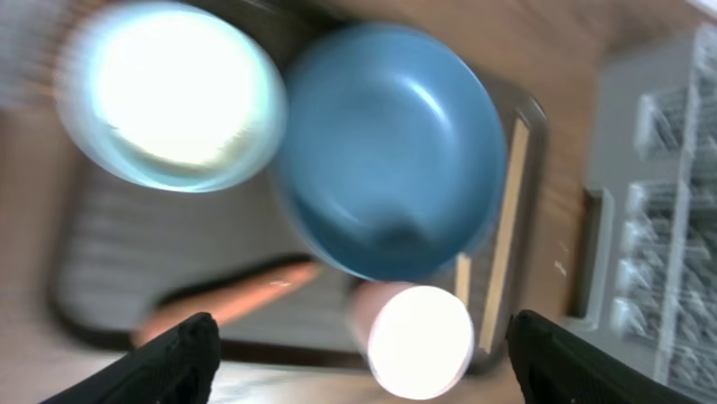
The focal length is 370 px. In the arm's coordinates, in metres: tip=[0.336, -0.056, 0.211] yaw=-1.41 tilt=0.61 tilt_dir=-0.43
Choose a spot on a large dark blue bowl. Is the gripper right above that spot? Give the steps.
Large dark blue bowl: pixel (392, 156)
Going straight down, the gripper lands at: (261, 253)
Offset right in the picture ≈ 0.114 m
Offset up in the picture ≈ 0.087 m
Picture right, in the arm's axes = (cos(yaw), sin(yaw)) = (cos(-1.41), sin(-1.41)) = (0.160, -0.987)
Picture up, in the arm's axes = (-sin(yaw), cos(yaw)) = (0.987, 0.160)
Move = offset right * picture right + offset up * picture up = 0.114 * (0.160, -0.987) + 0.087 * (0.987, 0.160) = (0.104, -0.099) m
Target = tip + move = (0.336, -0.056) + (0.104, -0.099) = (0.440, -0.155) m
Distance to move = sqrt(0.104^2 + (-0.099)^2) = 0.144 m
Lined up (within 0.02 m)? 0.144 >= 0.02, so no
